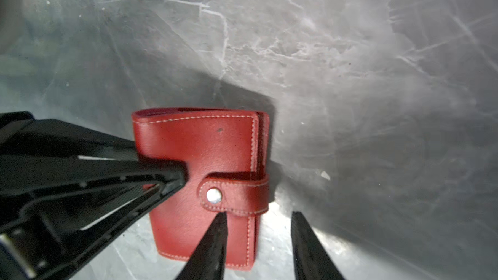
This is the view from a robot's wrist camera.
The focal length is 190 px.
the red leather card holder near x=218, y=140 sideways distance from gripper ... left by 2.1 centimeters
the red leather card holder near x=218, y=140 forward distance from tips along the tool axis ... 3.0 centimeters
gripper-frame up/down to the red leather card holder near x=218, y=140 ... up by 2.7 centimeters
